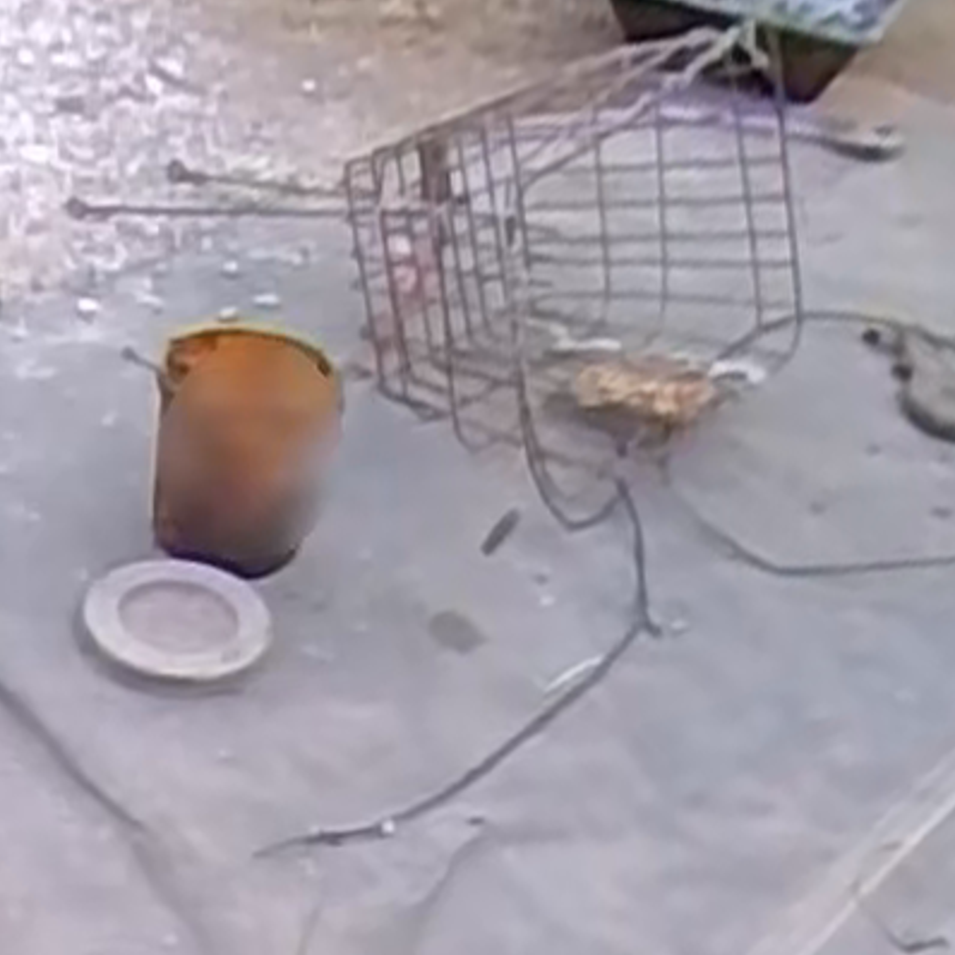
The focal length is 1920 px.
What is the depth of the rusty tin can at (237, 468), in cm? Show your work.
Edge pixels: (248, 325), (248, 579)
True span ≈ 16.9 cm
Span in pixels = 579 − 325 = 254 px
Depth = focal length × true span ÷ span in pixels = 1920 × 16.9 ÷ 254 = 127.7 cm
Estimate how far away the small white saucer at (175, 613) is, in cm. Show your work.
Edge pixels: (79, 606), (273, 638)
True span ≈ 12.8 cm
Span in pixels = √((273 − 79)² + (638 − 606)²) = 197 px
Depth = focal length × true span ÷ span in pixels = 1920 × 12.8 ÷ 197 = 124.8 cm
